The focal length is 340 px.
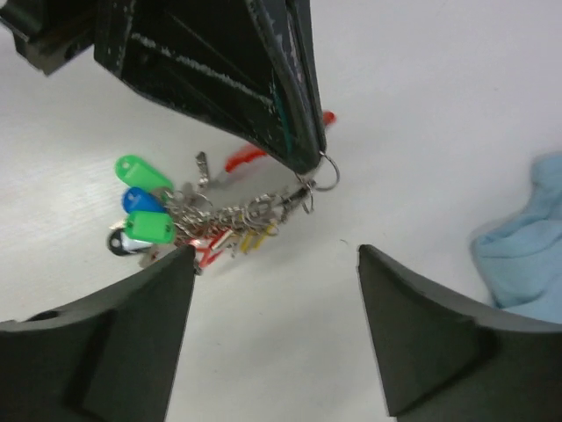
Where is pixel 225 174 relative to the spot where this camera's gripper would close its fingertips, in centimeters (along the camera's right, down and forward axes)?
(-4.4, -4.8, 13.5)

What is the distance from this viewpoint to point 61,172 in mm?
258

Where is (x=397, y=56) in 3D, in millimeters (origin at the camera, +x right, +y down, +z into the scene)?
(116, -156, 341)

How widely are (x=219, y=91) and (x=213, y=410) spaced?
0.246m

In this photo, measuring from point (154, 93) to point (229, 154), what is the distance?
0.550 ft

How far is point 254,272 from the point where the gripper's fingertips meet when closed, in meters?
0.140

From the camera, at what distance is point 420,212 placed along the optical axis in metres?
0.327

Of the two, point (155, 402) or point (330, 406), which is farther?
point (330, 406)

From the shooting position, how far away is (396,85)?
1.104ft

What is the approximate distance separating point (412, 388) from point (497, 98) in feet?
1.305

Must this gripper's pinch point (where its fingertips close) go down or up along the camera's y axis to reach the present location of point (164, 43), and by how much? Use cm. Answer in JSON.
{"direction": "up", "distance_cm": 7.1}

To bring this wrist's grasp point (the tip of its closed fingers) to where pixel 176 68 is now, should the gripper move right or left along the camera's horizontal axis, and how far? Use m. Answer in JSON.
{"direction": "left", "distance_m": 0.034}

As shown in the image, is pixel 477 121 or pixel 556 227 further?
pixel 477 121

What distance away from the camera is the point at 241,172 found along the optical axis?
0.947 feet

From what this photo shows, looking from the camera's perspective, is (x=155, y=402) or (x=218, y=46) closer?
(x=155, y=402)

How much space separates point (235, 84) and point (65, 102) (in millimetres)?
217

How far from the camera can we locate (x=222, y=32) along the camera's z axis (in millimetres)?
102

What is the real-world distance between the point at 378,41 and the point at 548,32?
22.4 cm

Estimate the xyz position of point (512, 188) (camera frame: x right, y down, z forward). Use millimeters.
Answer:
(243, -25, 356)

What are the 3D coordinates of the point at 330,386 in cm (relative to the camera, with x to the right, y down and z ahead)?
(4.2, 14.7, 28.8)

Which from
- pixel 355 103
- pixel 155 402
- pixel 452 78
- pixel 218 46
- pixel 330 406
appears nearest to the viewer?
pixel 155 402

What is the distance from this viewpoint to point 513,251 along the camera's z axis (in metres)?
0.297

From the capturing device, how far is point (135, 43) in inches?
4.06

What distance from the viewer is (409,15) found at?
35.1cm

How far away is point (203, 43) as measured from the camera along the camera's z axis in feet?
0.350

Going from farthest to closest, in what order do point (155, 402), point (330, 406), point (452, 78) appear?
1. point (452, 78)
2. point (330, 406)
3. point (155, 402)

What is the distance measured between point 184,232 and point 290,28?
0.188 metres
